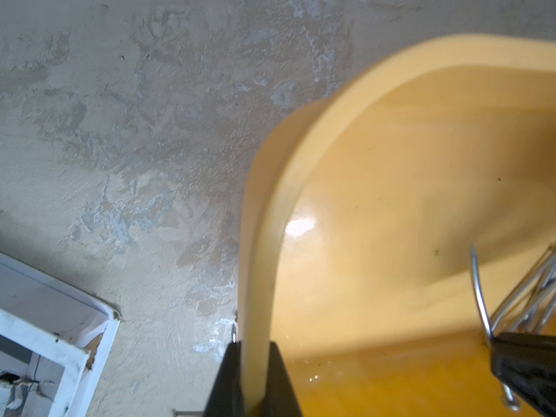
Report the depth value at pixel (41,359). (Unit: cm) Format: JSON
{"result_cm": 15.5}
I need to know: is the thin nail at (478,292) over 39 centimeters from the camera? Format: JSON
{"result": false}
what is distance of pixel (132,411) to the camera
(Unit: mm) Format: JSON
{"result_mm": 208}
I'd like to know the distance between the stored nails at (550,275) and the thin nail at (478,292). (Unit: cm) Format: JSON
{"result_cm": 5.3}
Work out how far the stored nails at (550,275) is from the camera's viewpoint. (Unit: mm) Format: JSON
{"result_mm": 196}
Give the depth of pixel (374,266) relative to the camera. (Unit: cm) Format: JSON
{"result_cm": 16.0}
